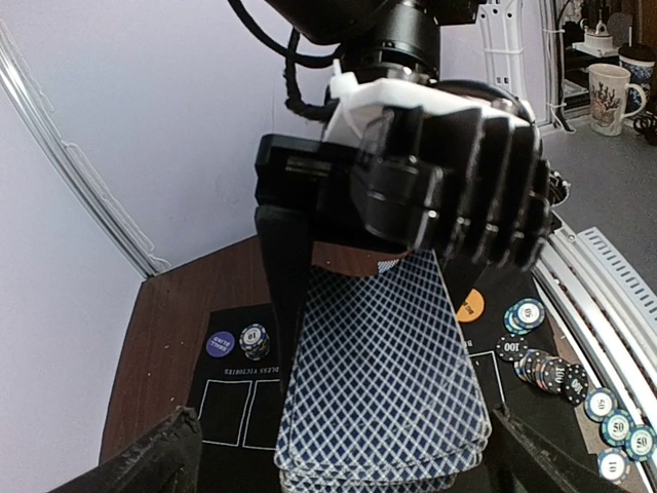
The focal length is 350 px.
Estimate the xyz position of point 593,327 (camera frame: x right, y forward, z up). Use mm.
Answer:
(304, 329, -84)

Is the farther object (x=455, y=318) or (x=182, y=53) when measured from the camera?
(x=182, y=53)

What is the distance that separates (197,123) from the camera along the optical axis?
57.0cm

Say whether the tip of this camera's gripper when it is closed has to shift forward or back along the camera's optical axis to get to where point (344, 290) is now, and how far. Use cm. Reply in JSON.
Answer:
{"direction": "forward", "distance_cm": 4.5}

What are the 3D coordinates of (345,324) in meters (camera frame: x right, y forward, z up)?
(0.003, 0.126, -0.025)

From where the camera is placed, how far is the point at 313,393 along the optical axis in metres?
0.105

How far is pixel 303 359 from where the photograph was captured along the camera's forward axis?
4.55 inches

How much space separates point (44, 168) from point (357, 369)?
73.8 centimetres

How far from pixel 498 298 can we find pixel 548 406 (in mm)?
152

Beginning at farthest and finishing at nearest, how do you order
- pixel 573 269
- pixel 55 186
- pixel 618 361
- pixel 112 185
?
pixel 112 185 → pixel 55 186 → pixel 573 269 → pixel 618 361

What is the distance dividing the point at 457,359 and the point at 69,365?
24.25 inches

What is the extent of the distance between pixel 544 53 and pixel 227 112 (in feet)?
2.122

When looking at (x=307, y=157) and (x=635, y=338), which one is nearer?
(x=307, y=157)

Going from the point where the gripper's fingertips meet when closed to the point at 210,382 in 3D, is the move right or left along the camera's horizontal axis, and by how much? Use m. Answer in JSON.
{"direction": "left", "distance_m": 0.181}

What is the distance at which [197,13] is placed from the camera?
438 mm

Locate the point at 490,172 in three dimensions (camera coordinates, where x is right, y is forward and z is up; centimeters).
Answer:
(2.4, 5.0, 1.3)

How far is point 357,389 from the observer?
0.105 meters

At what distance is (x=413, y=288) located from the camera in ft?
0.416

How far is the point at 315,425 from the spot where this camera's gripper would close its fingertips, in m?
0.008

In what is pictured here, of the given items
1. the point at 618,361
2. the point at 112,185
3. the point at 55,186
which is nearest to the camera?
the point at 618,361

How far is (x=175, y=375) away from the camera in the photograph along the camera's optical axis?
485mm

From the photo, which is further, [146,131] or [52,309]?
[146,131]

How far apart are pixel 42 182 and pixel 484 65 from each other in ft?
2.954

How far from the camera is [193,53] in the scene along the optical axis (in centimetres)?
48.3

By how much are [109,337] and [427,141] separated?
0.705 meters

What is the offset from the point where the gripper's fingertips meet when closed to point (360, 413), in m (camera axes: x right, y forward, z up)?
(0.006, 0.005, 0.004)

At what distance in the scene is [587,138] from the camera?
56.5cm
